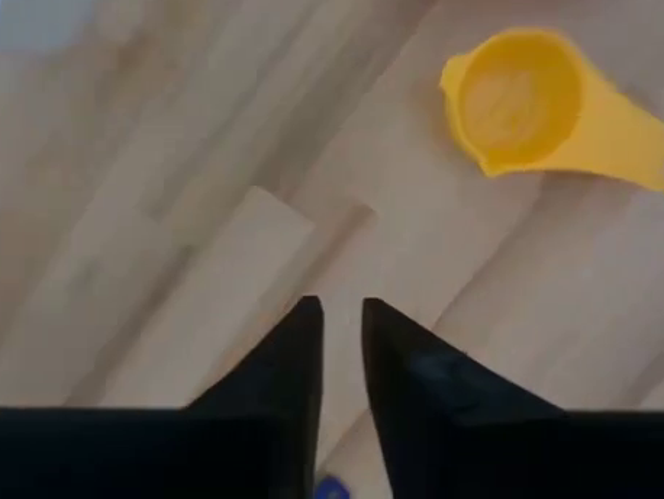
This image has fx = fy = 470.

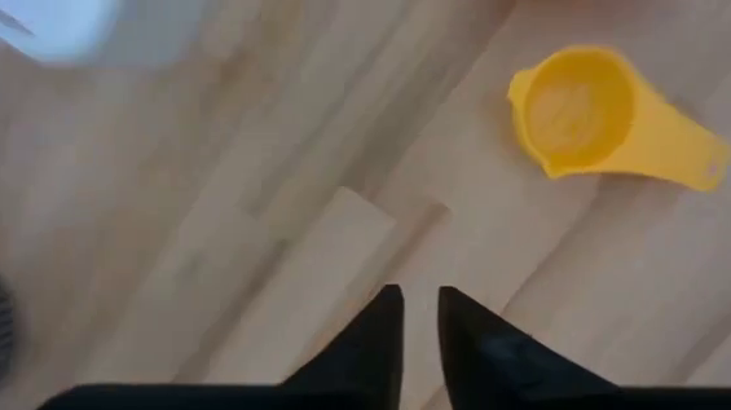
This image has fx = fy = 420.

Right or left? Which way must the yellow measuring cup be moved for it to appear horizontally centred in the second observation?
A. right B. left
B. left
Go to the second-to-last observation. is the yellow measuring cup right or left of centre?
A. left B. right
B. right
